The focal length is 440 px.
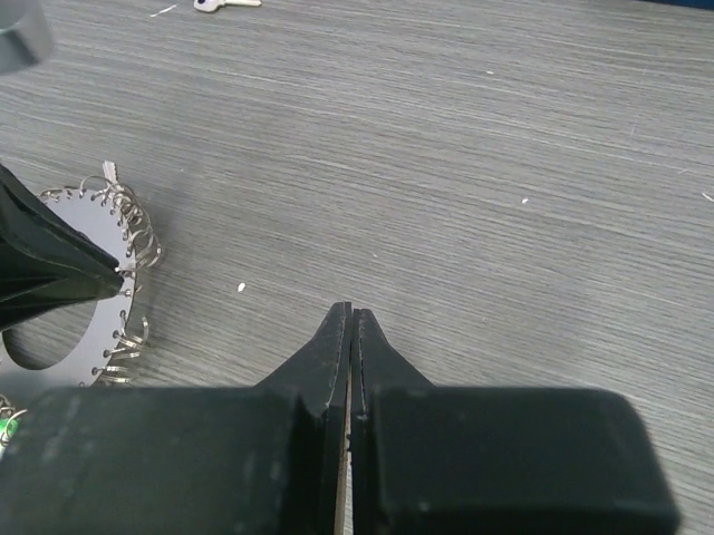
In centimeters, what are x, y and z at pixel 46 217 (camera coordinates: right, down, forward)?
(-12.6, -2.0, 17.4)

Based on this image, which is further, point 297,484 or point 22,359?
point 22,359

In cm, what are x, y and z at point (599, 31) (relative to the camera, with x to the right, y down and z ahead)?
(15.2, -14.8, 27.2)

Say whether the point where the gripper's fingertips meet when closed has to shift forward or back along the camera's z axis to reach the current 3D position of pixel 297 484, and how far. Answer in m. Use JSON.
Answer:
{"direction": "back", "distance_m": 0.102}

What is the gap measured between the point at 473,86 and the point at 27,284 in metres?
0.26

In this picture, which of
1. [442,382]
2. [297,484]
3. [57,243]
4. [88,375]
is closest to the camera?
[297,484]

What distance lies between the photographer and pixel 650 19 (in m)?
0.27

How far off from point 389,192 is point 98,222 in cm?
17.5

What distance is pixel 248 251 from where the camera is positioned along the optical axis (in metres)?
0.27

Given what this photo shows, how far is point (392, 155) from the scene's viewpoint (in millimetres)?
270

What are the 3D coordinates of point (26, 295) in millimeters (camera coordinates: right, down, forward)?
(-141, 12, 183)

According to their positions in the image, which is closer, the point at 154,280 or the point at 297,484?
the point at 297,484

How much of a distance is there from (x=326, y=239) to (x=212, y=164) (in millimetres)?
97

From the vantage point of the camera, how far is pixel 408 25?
296 mm

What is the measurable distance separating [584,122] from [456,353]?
157mm

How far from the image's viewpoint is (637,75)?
0.851ft

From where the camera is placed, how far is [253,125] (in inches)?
11.52

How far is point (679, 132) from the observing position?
24.5cm

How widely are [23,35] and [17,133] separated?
303 mm

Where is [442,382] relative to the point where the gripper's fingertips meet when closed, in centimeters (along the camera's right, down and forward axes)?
(4.6, 4.3, 7.9)

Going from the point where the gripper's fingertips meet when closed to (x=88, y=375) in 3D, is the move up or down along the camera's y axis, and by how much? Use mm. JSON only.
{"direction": "down", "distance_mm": 45}

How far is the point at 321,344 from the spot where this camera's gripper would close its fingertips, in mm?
44

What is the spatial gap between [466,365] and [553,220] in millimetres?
95

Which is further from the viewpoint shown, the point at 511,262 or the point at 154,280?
the point at 154,280

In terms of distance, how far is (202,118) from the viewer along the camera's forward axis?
11.85 inches

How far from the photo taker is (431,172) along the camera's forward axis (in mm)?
263

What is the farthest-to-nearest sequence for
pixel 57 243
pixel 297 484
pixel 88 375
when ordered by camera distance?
pixel 88 375
pixel 57 243
pixel 297 484
